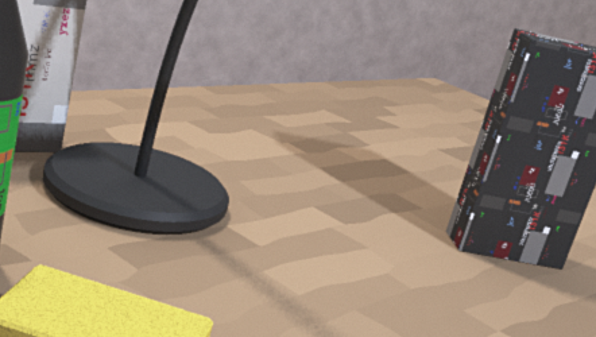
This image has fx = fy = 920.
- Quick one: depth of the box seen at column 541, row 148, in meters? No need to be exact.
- Close to 0.77 meters.
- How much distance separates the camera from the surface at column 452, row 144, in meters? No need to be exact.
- I'd say 1.12 meters.
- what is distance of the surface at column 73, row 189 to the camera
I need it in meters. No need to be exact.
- Somewhere near 0.67 meters.
